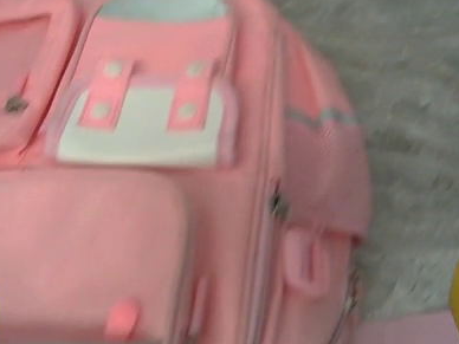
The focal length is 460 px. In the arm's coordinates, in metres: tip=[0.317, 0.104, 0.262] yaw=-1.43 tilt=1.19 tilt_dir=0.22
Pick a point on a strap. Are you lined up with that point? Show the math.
Strap: at (406, 338)
Going straight down, the gripper lands: below the image
Error right in the image ≈ 0.075 m
Error up in the image ≈ 0.053 m
Image right, in the arm's axes = (cos(yaw), sin(yaw)) = (cos(-1.43), sin(-1.43)) = (0.140, -0.990)
Image up, in the arm's axes = (-sin(yaw), cos(yaw)) = (0.990, 0.140)
Move = error right × image right + error up × image up = 0.075 × (0.140, -0.990) + 0.053 × (0.990, 0.140) = (0.063, -0.067) m
Goal = tip + move = (0.317, 0.104) + (0.063, -0.067) = (0.380, 0.037) m
Distance to move = √(0.063² + (-0.067)²) = 0.092 m
Lined up (within 0.02 m)? 0.092 ≥ 0.02, so no
